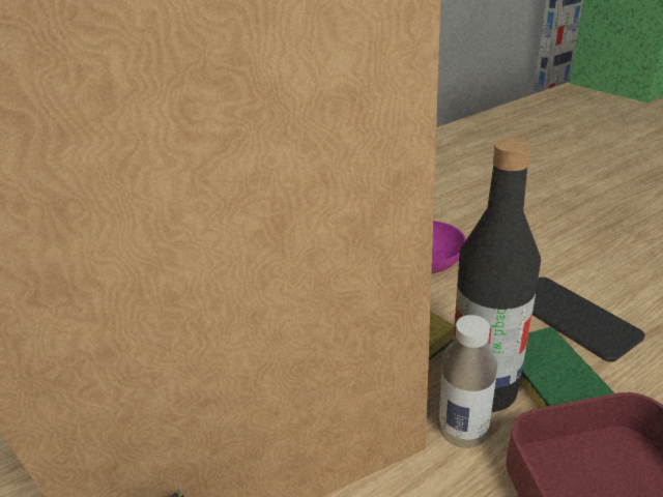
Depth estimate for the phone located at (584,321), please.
678 mm
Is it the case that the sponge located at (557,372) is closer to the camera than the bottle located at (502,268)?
no
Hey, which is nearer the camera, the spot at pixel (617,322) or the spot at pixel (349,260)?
the spot at pixel (349,260)
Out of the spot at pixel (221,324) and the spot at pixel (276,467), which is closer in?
the spot at pixel (221,324)
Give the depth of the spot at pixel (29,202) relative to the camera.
273 mm
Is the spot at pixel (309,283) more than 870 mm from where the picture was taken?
no
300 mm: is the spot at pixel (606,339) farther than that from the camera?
yes
